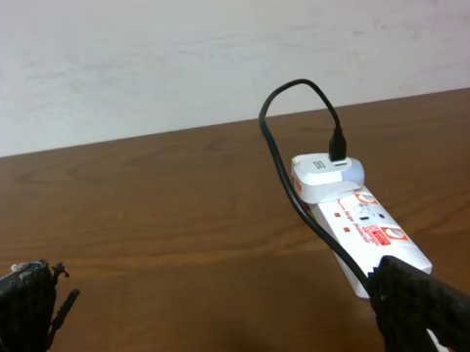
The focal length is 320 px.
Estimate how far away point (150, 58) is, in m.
0.54
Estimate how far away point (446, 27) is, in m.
0.54
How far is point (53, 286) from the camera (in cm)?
9.4
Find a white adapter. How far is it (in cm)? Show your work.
Position in the image: (326, 180)
Endpoints: (294, 181), (362, 170)
Size in the image = √((362 - 294)² + (181 - 170)²) = 69 px
True size ≈ 7.2 cm
Distance = focal length · true size / size in the image = 320 · 7.2 / 69 = 33.4 cm
